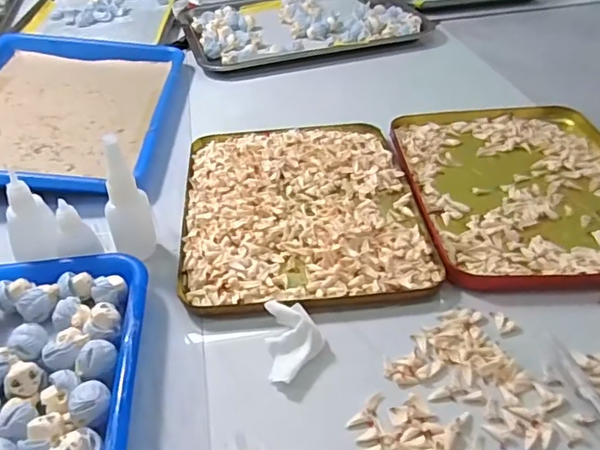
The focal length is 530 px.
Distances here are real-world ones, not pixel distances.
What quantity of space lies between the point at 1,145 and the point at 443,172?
0.454 metres

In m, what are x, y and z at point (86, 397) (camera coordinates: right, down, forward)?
(-0.123, 0.098, 0.300)

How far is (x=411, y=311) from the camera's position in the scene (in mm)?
384

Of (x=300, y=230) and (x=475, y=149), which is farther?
(x=475, y=149)

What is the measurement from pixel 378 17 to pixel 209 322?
0.600 metres

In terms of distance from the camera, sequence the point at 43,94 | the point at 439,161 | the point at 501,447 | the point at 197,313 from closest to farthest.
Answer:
the point at 501,447
the point at 197,313
the point at 439,161
the point at 43,94

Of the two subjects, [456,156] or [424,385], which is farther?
[456,156]

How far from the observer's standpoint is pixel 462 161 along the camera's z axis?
0.527m

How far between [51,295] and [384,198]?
0.289m

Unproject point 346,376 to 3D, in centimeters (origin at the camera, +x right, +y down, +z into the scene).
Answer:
(2.9, 9.7, 34.7)

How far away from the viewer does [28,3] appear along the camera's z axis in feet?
3.075

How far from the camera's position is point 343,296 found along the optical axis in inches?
15.28

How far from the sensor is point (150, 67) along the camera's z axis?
0.693 meters

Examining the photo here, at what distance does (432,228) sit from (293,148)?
167mm

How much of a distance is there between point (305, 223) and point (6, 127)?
0.361 meters

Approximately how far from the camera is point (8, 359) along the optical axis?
1.063 feet

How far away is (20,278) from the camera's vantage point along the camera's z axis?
1.248ft

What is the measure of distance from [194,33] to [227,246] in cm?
48.4

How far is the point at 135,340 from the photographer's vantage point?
1.104ft

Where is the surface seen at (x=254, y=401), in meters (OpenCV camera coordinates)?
(-0.029, 0.110, 0.335)

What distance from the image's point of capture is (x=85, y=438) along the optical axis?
0.950ft

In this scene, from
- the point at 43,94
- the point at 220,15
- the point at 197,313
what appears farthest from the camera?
the point at 220,15

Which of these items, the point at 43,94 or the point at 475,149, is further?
the point at 43,94
